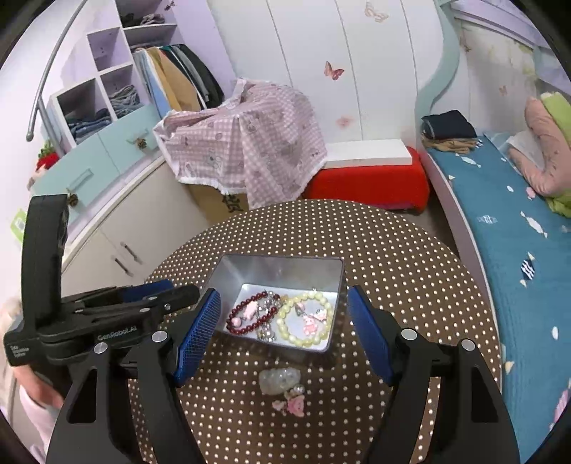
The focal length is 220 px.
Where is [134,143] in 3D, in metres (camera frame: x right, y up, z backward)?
(-0.698, 0.449, -0.811)

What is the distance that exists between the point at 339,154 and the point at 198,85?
97.4 centimetres

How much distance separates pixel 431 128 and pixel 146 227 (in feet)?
4.975

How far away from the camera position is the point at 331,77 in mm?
1087

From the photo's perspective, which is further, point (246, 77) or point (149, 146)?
point (246, 77)

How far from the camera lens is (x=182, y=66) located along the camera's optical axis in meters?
0.897

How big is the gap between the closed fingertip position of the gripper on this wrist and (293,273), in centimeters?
12.1

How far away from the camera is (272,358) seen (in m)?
0.217

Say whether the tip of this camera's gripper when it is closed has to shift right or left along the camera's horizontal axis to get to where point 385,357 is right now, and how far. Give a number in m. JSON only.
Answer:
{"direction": "right", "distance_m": 0.037}

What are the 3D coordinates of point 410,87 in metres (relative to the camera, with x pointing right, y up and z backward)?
(0.802, 0.931, -0.954)

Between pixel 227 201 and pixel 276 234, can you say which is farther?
pixel 227 201

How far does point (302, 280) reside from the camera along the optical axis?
25.5 centimetres

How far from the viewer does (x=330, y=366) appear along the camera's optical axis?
19.5 centimetres

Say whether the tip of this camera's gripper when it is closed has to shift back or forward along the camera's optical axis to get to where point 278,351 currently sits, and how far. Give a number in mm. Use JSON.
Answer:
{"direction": "forward", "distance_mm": 49}

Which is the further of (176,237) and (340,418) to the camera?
(176,237)

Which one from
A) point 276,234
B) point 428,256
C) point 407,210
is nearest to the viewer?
point 428,256

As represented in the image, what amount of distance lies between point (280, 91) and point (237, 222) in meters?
0.951

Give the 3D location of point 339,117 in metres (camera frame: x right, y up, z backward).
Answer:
(0.381, 0.791, -1.269)

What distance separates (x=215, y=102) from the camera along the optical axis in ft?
3.817

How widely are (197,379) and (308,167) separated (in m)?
1.146

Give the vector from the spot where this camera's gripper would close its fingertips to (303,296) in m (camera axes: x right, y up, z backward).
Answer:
(0.026, -0.034, -0.130)

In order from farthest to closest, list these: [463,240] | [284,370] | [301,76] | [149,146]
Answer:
[301,76] → [149,146] → [463,240] → [284,370]

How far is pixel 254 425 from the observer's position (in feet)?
0.536

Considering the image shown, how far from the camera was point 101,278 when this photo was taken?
2.019ft

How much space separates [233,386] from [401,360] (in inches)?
8.30

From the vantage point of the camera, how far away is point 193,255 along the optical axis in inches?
15.45

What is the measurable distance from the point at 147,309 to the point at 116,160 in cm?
98.7
